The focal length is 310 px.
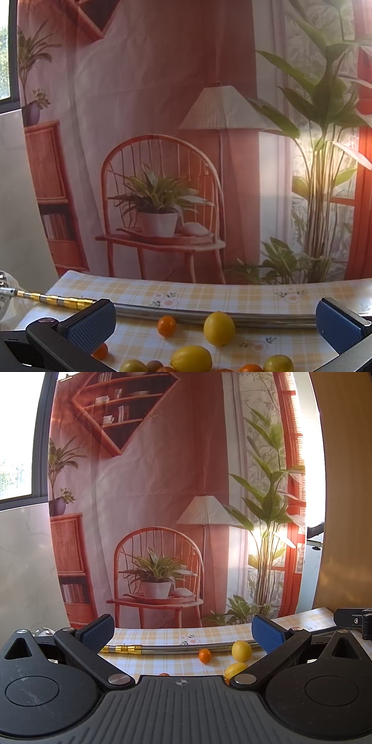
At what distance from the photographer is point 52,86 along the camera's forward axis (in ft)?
3.165

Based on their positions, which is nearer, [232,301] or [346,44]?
[232,301]

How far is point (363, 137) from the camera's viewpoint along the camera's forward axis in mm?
735

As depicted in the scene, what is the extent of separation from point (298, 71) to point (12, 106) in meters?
1.203

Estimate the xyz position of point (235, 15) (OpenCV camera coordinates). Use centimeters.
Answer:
(12.3, -47.2, 74.8)

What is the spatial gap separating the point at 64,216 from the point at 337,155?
37.37 inches

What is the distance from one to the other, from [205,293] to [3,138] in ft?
3.670

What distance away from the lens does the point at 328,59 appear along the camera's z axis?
0.710 m

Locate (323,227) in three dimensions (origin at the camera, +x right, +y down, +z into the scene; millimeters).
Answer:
(402, 117, 837)

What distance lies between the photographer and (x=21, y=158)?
1.253 meters

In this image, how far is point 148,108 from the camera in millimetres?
893

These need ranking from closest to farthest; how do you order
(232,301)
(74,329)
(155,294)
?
(74,329)
(232,301)
(155,294)

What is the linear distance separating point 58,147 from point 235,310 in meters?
0.804

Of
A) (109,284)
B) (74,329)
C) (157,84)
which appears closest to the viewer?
(74,329)

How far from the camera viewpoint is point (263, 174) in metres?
0.856

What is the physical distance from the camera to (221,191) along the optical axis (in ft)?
2.987

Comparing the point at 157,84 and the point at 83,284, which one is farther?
the point at 157,84

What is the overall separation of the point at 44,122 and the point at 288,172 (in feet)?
2.727

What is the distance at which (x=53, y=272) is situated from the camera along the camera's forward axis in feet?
4.577

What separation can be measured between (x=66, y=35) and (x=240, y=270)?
0.987 metres

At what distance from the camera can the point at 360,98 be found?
2.329 ft

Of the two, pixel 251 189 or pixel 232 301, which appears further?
pixel 251 189

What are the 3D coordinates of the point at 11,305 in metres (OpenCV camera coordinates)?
(-0.484, 0.301, 0.694)
